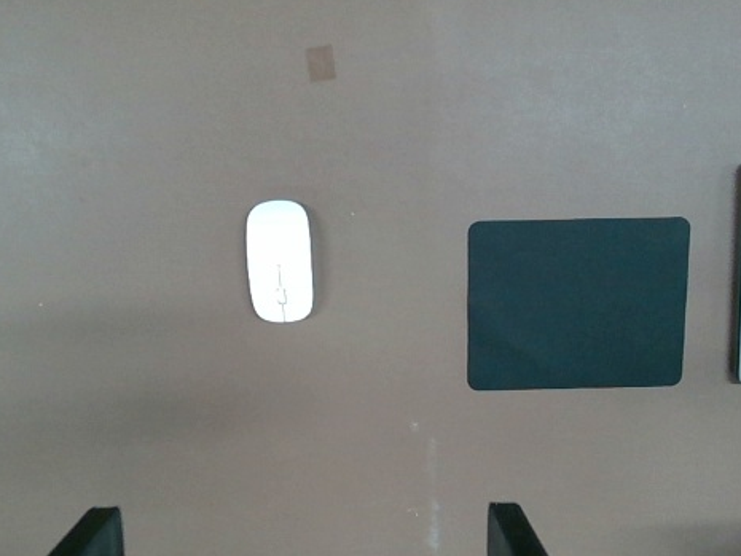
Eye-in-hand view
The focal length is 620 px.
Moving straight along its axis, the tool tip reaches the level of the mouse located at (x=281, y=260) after 406mm.
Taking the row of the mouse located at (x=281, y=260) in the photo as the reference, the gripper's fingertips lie below it.
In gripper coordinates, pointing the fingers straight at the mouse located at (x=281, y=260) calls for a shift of 51mm left and 47mm up.
